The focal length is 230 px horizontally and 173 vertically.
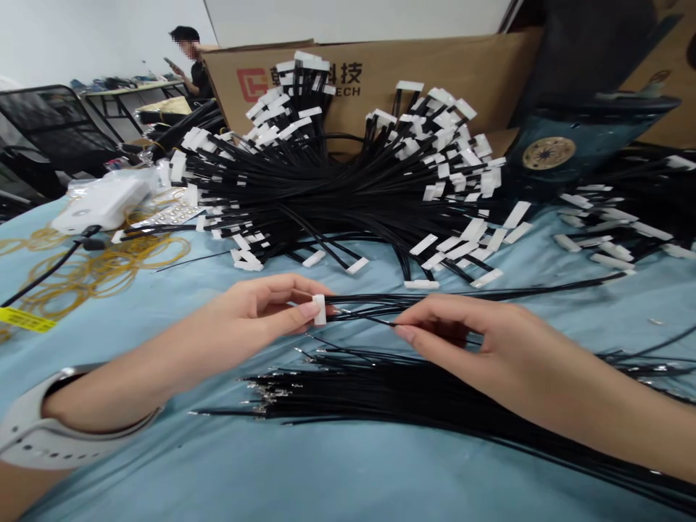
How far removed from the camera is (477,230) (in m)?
0.229

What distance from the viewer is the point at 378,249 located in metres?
0.268

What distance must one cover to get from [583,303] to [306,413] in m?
0.256

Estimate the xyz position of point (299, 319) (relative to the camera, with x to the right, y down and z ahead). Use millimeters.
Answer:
(-33, 52, 152)

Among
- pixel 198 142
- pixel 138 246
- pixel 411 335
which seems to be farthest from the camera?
pixel 138 246

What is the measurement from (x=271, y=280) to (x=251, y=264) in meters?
0.093

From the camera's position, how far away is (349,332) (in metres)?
0.188

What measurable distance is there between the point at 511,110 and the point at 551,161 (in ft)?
0.364

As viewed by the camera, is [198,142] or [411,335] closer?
[411,335]

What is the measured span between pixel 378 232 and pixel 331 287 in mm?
91

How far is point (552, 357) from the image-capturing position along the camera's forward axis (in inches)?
4.53

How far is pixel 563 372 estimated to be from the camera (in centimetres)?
11.2

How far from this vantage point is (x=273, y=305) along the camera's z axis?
0.179m

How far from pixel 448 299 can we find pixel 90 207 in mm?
419

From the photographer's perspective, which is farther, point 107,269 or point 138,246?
point 138,246

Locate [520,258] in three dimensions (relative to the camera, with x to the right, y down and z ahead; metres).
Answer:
(0.177, -0.003, 0.263)

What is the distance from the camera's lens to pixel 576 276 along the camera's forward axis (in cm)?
25.0

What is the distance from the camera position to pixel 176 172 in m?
0.193

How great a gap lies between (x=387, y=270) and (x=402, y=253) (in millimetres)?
28

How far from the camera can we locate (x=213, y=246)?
0.826ft

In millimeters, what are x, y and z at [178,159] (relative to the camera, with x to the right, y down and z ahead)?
(-159, -127, 195)

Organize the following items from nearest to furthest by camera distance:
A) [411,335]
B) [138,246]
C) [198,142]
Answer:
[411,335], [198,142], [138,246]
